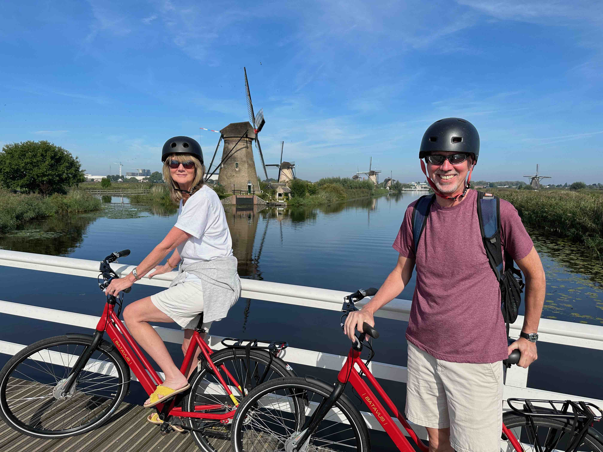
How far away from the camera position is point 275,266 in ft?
45.6

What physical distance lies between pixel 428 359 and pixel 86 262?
2.31 meters

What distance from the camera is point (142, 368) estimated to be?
2.13 m

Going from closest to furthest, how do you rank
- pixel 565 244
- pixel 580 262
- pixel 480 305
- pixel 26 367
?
pixel 480 305
pixel 26 367
pixel 580 262
pixel 565 244

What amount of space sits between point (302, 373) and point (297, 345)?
34.4 inches

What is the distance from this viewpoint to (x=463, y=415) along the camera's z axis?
4.66 feet

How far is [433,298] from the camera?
4.81 feet

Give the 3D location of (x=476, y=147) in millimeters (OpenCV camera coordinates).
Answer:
(743, -332, 1513)

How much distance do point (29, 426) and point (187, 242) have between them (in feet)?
4.97

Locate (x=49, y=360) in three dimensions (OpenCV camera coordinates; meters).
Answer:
(-1.62, 0.87, 2.30)

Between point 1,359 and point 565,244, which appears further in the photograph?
point 565,244

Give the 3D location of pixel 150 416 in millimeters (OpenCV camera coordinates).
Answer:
(-901, 1141, 2135)

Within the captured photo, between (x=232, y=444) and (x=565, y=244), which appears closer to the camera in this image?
(x=232, y=444)

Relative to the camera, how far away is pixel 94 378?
2.43 meters

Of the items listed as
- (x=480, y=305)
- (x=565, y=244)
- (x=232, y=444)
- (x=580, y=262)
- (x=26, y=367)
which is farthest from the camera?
(x=565, y=244)

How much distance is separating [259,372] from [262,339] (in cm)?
557

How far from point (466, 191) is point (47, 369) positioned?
555 cm

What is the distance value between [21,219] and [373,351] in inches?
1060

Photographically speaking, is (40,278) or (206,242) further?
(40,278)

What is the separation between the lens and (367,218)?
32.9m

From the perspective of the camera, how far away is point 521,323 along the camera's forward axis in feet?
5.45

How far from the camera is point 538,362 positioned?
6660mm

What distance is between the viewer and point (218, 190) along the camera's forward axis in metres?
41.4
